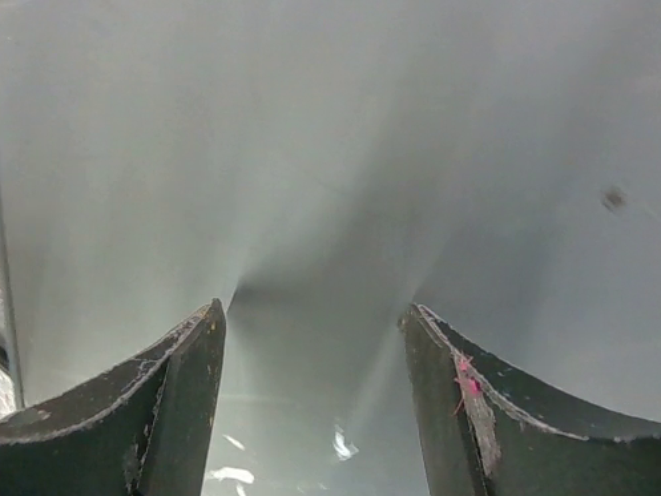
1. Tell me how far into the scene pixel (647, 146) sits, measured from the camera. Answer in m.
0.142 metres
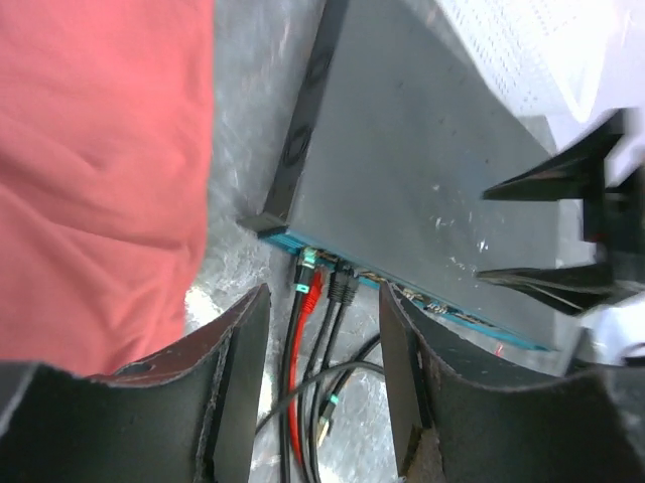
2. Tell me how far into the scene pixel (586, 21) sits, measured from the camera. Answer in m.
0.610 metres
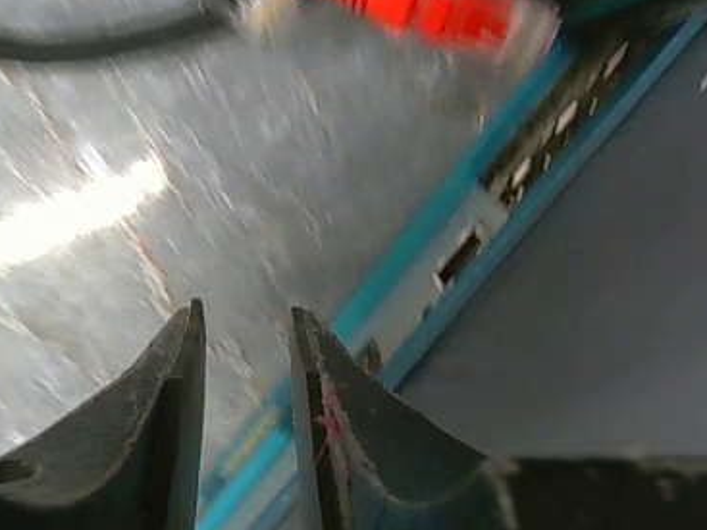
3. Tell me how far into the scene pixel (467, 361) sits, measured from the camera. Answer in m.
0.153 metres
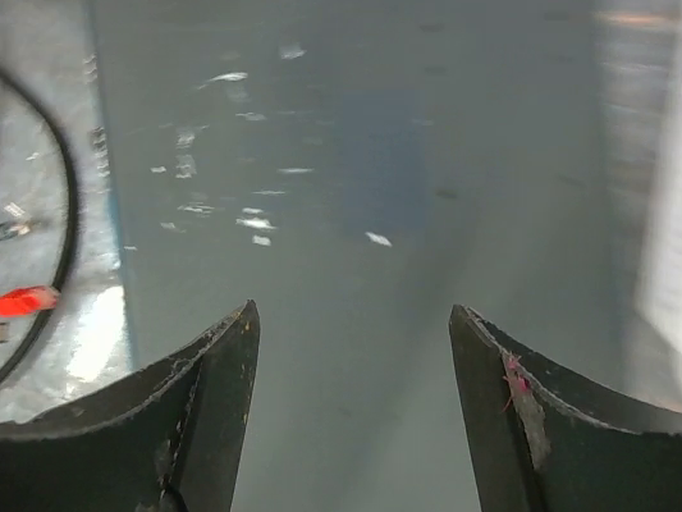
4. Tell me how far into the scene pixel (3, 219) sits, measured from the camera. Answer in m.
0.323 metres
